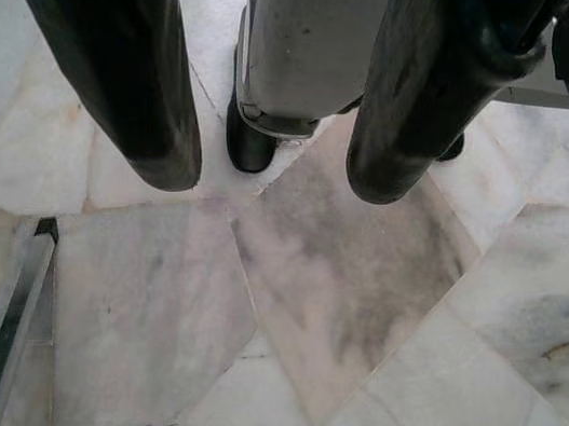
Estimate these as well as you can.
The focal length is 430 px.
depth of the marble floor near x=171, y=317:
0.605 m
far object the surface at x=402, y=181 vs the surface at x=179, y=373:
The surface at x=179, y=373
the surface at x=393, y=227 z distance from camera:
0.662 m
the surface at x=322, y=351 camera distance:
0.639 m
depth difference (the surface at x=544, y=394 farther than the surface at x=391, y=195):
0.597 m
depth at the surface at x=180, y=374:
0.606 m
